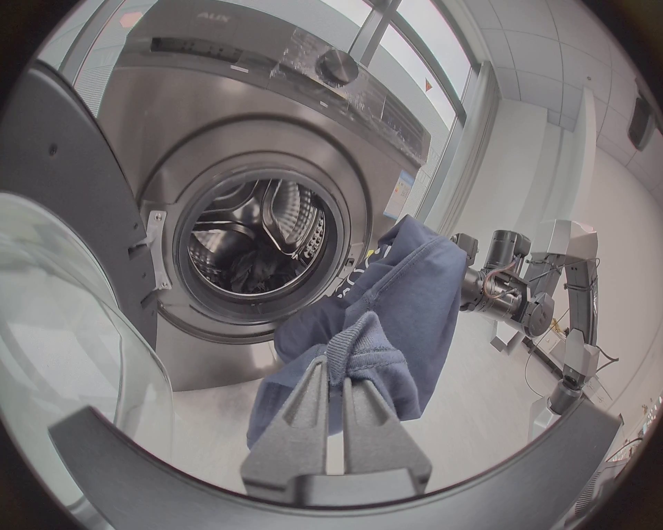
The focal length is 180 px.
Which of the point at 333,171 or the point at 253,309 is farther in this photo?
the point at 253,309

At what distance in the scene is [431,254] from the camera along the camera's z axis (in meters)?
0.161

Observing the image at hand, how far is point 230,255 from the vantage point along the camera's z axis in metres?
0.554

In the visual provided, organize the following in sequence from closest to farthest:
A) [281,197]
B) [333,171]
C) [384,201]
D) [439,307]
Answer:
1. [439,307]
2. [333,171]
3. [384,201]
4. [281,197]

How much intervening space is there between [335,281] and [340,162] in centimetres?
26.9

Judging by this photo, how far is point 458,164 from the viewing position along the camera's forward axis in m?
1.474

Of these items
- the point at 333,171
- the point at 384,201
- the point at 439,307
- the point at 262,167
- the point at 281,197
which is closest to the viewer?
the point at 439,307

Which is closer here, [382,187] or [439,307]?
[439,307]

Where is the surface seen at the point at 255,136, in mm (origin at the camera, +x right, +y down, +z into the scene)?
(-99, -170, 195)

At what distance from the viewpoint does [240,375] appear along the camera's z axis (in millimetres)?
443

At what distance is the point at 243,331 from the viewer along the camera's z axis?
368 millimetres

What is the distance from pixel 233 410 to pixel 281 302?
0.372 metres

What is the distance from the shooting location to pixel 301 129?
8.47 inches

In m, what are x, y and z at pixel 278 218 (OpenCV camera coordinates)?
(-0.178, -0.157, 0.582)

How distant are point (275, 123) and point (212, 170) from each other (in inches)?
4.10

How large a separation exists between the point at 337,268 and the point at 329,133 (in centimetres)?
27.7

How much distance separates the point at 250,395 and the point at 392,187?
69.6cm

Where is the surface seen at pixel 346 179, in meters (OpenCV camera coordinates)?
(0.027, -0.153, 0.302)

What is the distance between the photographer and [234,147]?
19.1 cm

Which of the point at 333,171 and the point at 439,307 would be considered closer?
the point at 439,307

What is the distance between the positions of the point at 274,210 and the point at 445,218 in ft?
6.145

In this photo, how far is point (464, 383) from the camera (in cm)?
74.1

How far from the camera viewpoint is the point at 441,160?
1.613 meters
